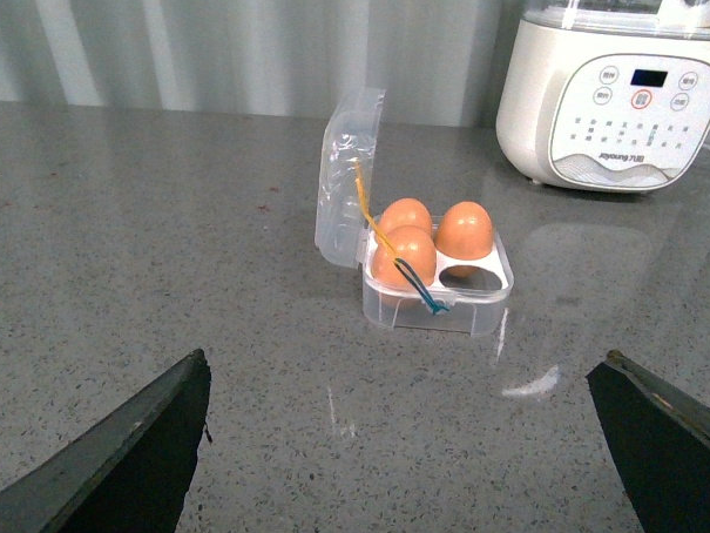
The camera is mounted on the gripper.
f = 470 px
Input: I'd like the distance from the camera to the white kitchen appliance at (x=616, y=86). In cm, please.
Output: 44.2cm
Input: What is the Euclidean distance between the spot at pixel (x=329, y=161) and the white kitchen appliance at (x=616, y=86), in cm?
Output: 33.9cm
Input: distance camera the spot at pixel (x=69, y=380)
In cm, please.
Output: 26.5cm
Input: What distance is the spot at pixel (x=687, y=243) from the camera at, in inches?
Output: 17.3in
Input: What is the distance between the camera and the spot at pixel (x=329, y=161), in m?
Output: 0.263m
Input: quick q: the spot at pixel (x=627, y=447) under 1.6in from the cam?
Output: No
